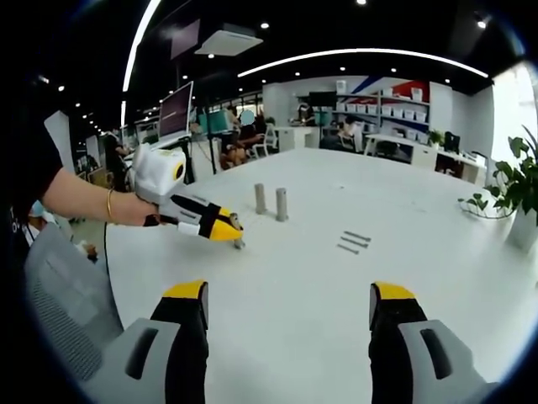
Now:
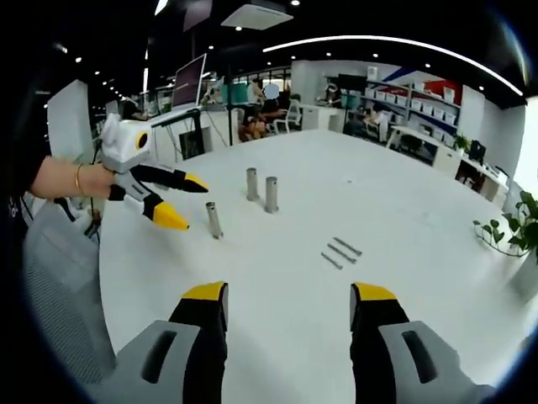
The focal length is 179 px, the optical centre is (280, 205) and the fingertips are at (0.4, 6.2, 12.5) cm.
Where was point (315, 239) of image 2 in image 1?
[328, 235]
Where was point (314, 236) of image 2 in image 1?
[327, 234]
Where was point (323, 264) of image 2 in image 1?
[340, 253]
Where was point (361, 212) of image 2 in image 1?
[360, 209]
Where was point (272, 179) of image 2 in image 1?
[282, 190]
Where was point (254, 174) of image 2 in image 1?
[262, 189]
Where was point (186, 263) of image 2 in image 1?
[210, 275]
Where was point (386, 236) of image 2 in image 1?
[386, 224]
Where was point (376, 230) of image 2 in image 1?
[376, 220]
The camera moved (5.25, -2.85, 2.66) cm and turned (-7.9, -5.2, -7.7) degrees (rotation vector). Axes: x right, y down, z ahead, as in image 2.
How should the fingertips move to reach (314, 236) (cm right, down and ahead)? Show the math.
In image 1: (327, 234)
Lens distortion: small
Without the rotation = (327, 234) rotated by (7.9, 5.2, 7.7) degrees = (341, 217)
Disparity in x = 341 - 314 = 27 px
Pixels from centre = 341 - 280 = 61 px
Depth = (focal length · move right - pixels from centre · move ahead) / disparity = (179 · 5.25 - 61 · 2.66) / 27 = (939.75 - 162.26) / 27 = 777.49 / 27 = 28.8 cm
Right of the camera ≈ 5.7 cm
Down from the camera ≈ 5.1 cm
Offset = (right, down, depth) - fingertips = (5.7, 5.1, 28.8) - (0.4, 6.2, 12.5) = (5.3, -1.1, 16.3) cm
Between the fingers? no
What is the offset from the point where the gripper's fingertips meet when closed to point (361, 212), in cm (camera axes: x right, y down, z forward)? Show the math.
In image 1: (360, 209)
Lens distortion: small
Without the rotation = (360, 209) rotated by (7.9, 5.2, 7.7) degrees = (381, 196)
Disparity in x = 381 - 361 = 20 px
Pixels from centre = 381 - 280 = 101 px
Depth = (focal length · move right - pixels from centre · move ahead) / disparity = (179 · 5.25 - 101 · 2.66) / 20 = (939.75 - 268.66) / 20 = 671.09 / 20 = 33.6 cm
Right of the camera ≈ 16.5 cm
Down from the camera ≈ 1.4 cm
Offset = (right, down, depth) - fingertips = (16.5, 1.4, 33.6) - (0.4, 6.2, 12.5) = (16.1, -4.8, 21.1) cm
Between the fingers? no
